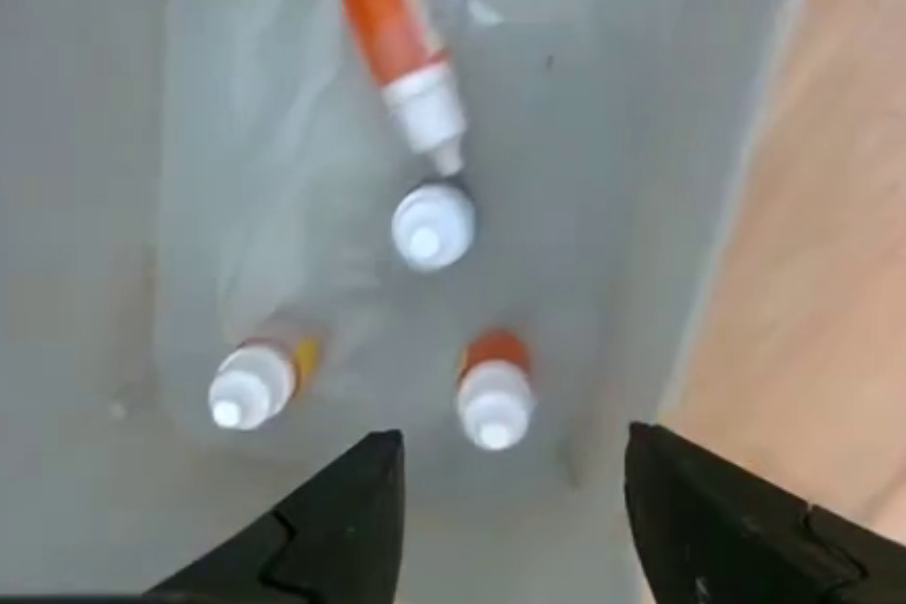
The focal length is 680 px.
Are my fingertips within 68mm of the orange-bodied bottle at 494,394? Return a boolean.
True
